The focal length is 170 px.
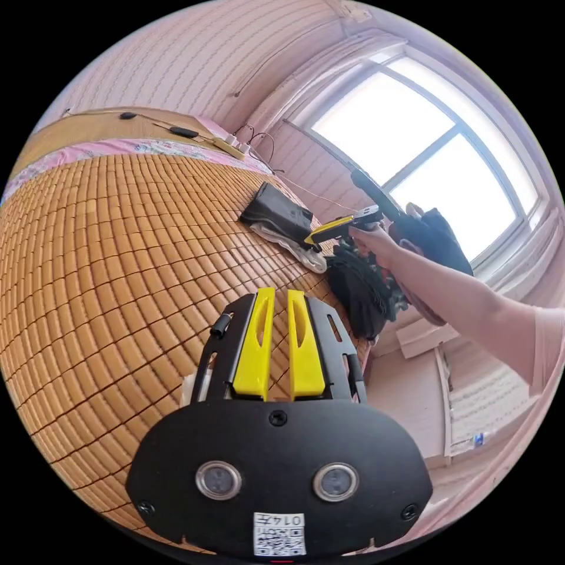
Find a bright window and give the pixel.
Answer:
(424, 148)

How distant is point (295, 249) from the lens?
0.47 meters

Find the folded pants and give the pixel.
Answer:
(276, 209)

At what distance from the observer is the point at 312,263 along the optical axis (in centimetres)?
48.0

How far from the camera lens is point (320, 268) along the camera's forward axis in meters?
0.49

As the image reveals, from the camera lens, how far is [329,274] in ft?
1.69
